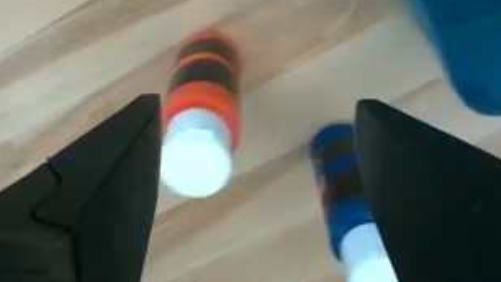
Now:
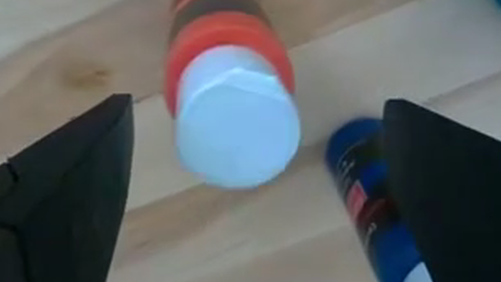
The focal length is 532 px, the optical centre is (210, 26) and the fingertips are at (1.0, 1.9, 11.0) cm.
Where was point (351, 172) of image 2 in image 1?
[319, 169]
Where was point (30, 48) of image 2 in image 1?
[86, 102]
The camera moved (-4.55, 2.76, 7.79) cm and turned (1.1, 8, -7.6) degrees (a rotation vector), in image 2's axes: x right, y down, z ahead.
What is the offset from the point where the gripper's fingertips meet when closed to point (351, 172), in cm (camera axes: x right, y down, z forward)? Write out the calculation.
Same point in image 1: (319, 169)
Lens distortion: small
Corrected for the turn = (319, 169) rotated by (-1.1, -8, 7.6) degrees = (224, 186)
Parallax in x = 224 - 351 = -127 px
Pixels from centre = 224 - 210 = 14 px
Depth = (focal length * move right - pixels from centre * move ahead) / parallax = (532 * (-4.55) - 14 * 7.79) / (-127) = (-2420.6 - 109.06) / (-127) = -2529.66 / (-127) = 19.9 cm
Right of the camera = (x - centre x) * depth / focal length = (351 - 210) * 19.9 / 532 = 5.3 cm
Down from the camera = (y - centre y) * depth / focal length = (172 - 26) * 19.9 / 532 = 5.5 cm
Offset = (right, down, depth) - fingertips = (5.3, 5.5, 19.9) - (1.0, 1.9, 11.0) = (4.3, 3.6, 8.9) cm
Is that point where the fingertips would close? no
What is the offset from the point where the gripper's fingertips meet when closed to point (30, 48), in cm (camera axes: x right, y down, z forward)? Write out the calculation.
Same point in image 1: (86, 102)
Lens distortion: small
Corrected for the turn = (86, 102) rotated by (-1.1, -8, 7.6) degrees = (-6, 93)
Parallax in y = 93 - 48 = 45 px
Pixels from centre = 93 - 26 = 67 px
Depth = (focal length * move down - pixels from centre * move ahead) / parallax = (532 * 2.76 - 67 * 7.79) / 45 = (1468.32 - 521.93) / 45 = 946.39 / 45 = 21.0 cm
Right of the camera = (x - centre x) * depth / focal length = (30 - 210) * 21.0 / 532 = -7.1 cm
Down from the camera = (y - centre y) * depth / focal length = (48 - 26) * 21.0 / 532 = 0.9 cm
Offset = (right, down, depth) - fingertips = (-7.1, 0.9, 21.0) - (1.0, 1.9, 11.0) = (-8.1, -1.0, 10.0) cm
Is that point where the fingertips would close? no
